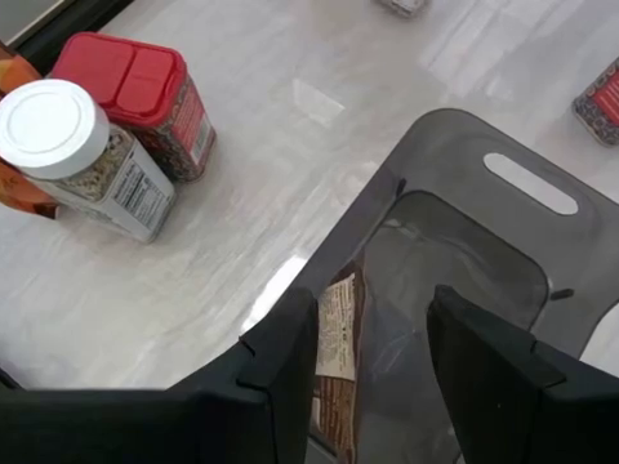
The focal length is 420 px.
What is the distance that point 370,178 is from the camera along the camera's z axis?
29.6cm

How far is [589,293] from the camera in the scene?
23.5 cm

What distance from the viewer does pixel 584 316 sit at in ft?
0.77

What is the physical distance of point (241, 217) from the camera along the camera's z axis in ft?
0.95

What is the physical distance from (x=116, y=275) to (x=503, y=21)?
35.6cm

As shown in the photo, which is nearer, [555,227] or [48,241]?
[555,227]

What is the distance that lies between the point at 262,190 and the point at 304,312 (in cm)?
21.6

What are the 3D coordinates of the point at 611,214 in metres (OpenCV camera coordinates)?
(0.156, -0.009, 0.206)

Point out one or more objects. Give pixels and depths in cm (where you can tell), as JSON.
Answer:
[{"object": "orange-brown packet", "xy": [335, 328]}, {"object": "grey tray", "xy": [561, 232], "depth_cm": 23.7}]

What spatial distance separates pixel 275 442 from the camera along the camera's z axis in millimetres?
61

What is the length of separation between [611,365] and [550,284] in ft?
0.21

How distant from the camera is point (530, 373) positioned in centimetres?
6.0

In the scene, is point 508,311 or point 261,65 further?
point 261,65

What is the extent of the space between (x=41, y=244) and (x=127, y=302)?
0.240ft

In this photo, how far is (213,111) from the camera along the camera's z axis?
1.037ft

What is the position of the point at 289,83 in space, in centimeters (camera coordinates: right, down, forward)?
(-1.5, -11.4, 32.2)

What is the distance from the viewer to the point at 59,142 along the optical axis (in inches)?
7.42

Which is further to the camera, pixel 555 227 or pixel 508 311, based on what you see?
pixel 508 311
